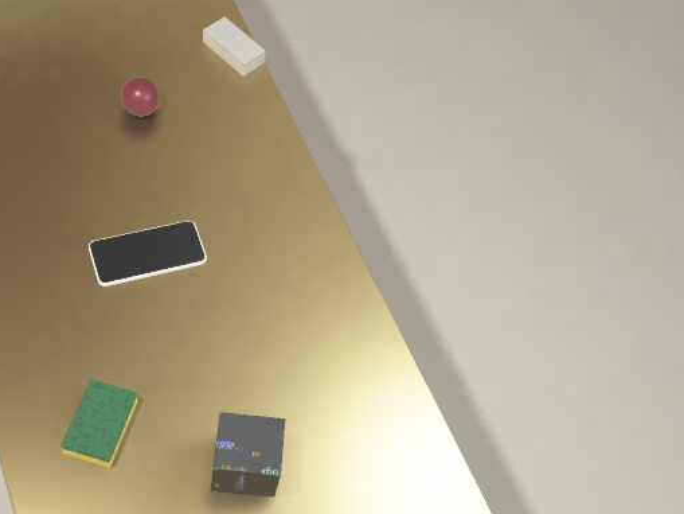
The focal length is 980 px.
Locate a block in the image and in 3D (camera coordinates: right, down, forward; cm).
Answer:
(234,46), at (-17.8, -34.8, 164.1)

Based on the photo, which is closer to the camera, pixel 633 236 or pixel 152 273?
pixel 152 273

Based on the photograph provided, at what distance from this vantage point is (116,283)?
1.402m

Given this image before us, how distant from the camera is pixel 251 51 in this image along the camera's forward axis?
1.641m

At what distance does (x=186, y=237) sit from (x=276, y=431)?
0.362 m

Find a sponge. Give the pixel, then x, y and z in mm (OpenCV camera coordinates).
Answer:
[100,423], at (-311, 213, 1266)

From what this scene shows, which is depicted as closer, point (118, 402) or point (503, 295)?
point (118, 402)

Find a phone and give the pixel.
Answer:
[147,253]

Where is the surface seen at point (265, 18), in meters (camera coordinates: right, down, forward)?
(-0.219, -0.682, 2.834)

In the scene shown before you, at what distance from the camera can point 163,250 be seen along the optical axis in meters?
1.437

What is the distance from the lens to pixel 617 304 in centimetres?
249.5

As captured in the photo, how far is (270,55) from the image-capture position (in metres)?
2.761

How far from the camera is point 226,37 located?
1649 mm

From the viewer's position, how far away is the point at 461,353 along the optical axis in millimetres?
2351

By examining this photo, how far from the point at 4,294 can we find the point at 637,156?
1944 millimetres

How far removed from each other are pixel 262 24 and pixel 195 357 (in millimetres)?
1659

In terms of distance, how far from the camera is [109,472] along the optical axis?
4.135 feet

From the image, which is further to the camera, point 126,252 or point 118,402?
point 126,252

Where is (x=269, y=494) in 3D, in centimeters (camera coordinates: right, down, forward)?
(-9.4, 30.7, 126.7)

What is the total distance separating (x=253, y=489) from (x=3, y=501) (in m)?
0.971

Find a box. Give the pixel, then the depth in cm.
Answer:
(247,455), 121.3 cm
